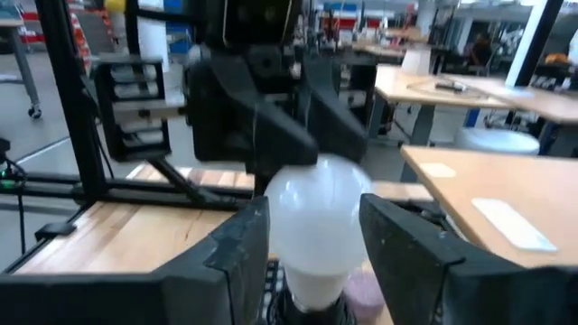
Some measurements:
### Tell me the distance between the camera and pixel 167,228.
21.2 in.

### Range to the lightbulb at 314,224?
4.9 in.

### What distance separates pixel 274,60 from the camera?
6.4 in.

### What's the camera's distance to pixel 396,305?
3.2 in.

### Could you tell me how far apart the lightbulb at 314,224 and pixel 377,125 really are?
117.4 in.

### What's the distance to pixel 560,84 from the camera position?
109.5 in.

